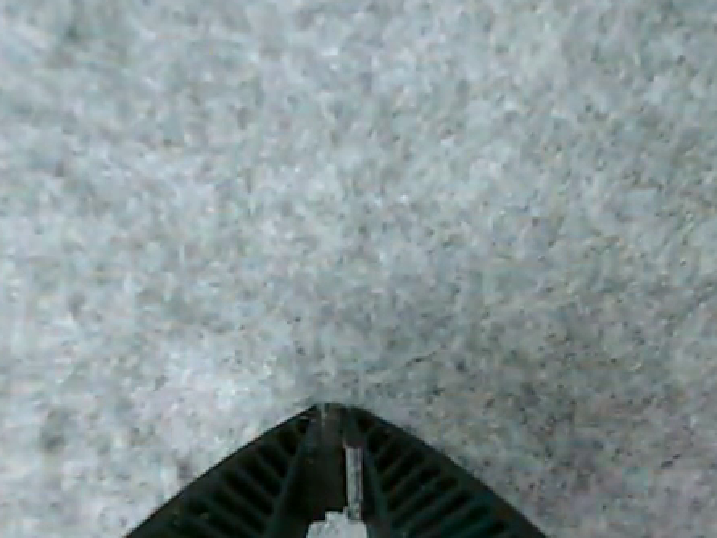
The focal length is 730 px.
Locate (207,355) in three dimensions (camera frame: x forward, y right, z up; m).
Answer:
(0.117, -0.024, -0.014)

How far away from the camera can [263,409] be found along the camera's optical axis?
120 mm

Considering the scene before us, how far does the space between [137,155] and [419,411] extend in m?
0.06

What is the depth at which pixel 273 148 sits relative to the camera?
111 mm

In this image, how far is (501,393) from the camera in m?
0.12

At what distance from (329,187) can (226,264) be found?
2.0cm

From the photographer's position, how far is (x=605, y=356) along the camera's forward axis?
0.12 metres

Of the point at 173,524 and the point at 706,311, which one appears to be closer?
the point at 173,524

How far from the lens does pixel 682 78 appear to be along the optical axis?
4.39 inches

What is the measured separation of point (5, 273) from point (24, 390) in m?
0.02

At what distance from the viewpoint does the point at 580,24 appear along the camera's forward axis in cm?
10.9

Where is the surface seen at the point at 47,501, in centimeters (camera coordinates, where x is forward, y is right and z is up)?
(12.2, -5.2, -3.9)

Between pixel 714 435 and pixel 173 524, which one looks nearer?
pixel 173 524

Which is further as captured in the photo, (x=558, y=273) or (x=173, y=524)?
(x=558, y=273)

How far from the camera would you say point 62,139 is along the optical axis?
10.9 cm

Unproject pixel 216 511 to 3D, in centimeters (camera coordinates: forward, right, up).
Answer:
(9.6, -1.9, -3.2)

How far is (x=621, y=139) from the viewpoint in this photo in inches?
4.45

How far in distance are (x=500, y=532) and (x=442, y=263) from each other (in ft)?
0.14

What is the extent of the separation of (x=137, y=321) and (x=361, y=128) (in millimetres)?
46

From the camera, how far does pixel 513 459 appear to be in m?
0.12
